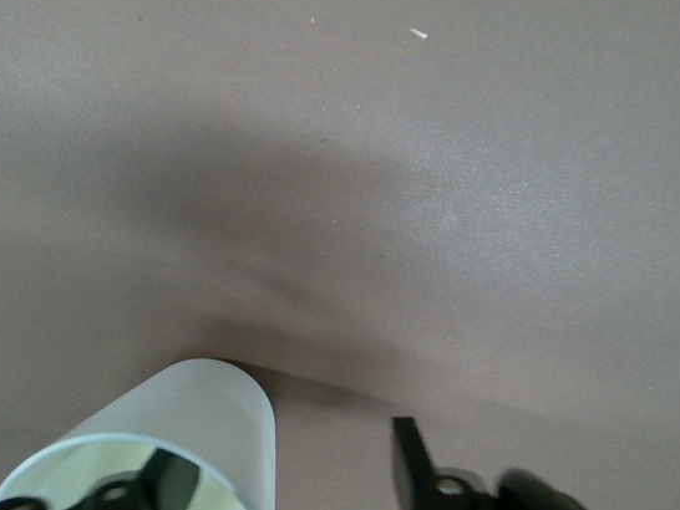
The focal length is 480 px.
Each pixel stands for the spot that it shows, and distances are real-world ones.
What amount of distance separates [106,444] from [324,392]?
0.277 ft

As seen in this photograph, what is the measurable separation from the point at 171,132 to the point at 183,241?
43mm

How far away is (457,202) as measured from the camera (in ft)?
0.61

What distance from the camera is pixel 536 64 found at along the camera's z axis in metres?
0.18

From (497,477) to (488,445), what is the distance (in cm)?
1.4

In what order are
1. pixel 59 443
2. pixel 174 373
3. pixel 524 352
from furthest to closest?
pixel 524 352 → pixel 174 373 → pixel 59 443

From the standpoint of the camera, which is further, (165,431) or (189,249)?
(189,249)

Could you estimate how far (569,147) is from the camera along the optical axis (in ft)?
0.60

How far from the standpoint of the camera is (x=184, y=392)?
14.9cm

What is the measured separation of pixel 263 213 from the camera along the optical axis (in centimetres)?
18.7

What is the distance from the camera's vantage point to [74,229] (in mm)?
190

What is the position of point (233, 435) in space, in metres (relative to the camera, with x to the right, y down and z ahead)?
(-0.031, 0.052, 0.137)

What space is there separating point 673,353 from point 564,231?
6.5 centimetres

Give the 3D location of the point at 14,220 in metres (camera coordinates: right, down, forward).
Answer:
(-0.132, -0.014, 0.190)

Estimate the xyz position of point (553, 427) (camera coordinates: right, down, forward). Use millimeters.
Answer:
(86, 70, 196)

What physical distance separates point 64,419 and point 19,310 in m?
0.05

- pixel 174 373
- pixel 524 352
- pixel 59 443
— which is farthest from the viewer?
pixel 524 352

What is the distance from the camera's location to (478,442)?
197mm

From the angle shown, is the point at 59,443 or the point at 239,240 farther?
the point at 239,240

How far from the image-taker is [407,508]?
12.7cm

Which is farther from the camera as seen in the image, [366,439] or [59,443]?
[366,439]

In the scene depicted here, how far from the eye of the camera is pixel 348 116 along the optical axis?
182mm

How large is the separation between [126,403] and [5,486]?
1.33 inches
